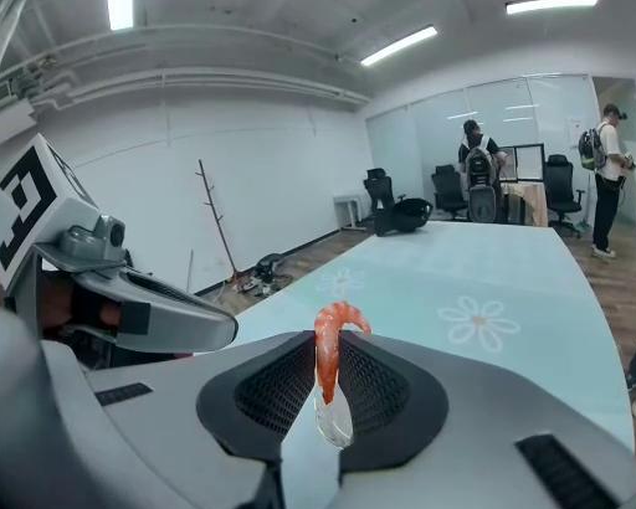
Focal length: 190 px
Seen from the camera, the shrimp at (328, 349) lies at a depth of 11 centimeters.
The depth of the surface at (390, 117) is 307 centimeters.
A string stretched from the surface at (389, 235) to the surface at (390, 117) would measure 366 centimeters.
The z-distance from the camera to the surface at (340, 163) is 349 centimeters.
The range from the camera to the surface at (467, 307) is 32 centimeters.
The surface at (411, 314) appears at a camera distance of 36 centimeters.
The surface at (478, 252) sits 49 centimeters from the camera.
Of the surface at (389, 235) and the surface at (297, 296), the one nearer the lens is the surface at (297, 296).
